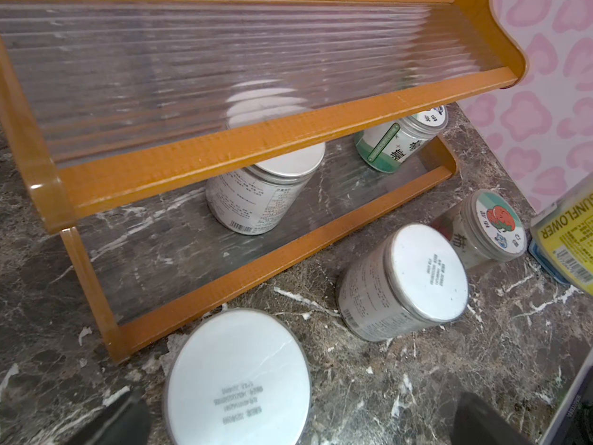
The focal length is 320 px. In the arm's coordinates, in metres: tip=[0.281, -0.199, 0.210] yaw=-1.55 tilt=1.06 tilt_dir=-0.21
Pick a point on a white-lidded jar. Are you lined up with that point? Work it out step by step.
White-lidded jar: pixel (237, 388)
Going straight down, the gripper lands at: (231, 420)
Error right in the image ≈ 0.002 m
Error up in the image ≈ 0.015 m
Image right, in the arm's axes = (cos(yaw), sin(yaw)) = (cos(-1.55), sin(-1.55)) = (0.021, -1.000)
Image up, in the arm's axes = (-sin(yaw), cos(yaw)) = (1.000, 0.021)
Move = error right * image right + error up * image up = 0.002 * (0.021, -1.000) + 0.015 * (1.000, 0.021) = (0.015, -0.002) m
Target = tip + move = (0.281, -0.199) + (0.015, -0.002) = (0.296, -0.201) m
Distance to move = sqrt(0.015^2 + (-0.002)^2) = 0.015 m
Lined up (within 0.02 m)? 0.015 < 0.02, so yes
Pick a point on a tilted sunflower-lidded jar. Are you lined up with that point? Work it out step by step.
Tilted sunflower-lidded jar: pixel (592, 239)
Going straight down, the gripper lands at: (231, 420)
Error right in the image ≈ 0.247 m
Error up in the image ≈ 0.110 m
Image right, in the arm's axes = (cos(yaw), sin(yaw)) = (cos(-1.55), sin(-1.55)) = (0.021, -1.000)
Image up, in the arm's axes = (-sin(yaw), cos(yaw)) = (1.000, 0.021)
Move = error right * image right + error up * image up = 0.247 * (0.021, -1.000) + 0.110 * (1.000, 0.021) = (0.115, -0.245) m
Target = tip + move = (0.281, -0.199) + (0.115, -0.245) = (0.396, -0.444) m
Distance to move = sqrt(0.115^2 + (-0.245)^2) = 0.271 m
Lined up (within 0.02 m)? 0.271 >= 0.02, so no
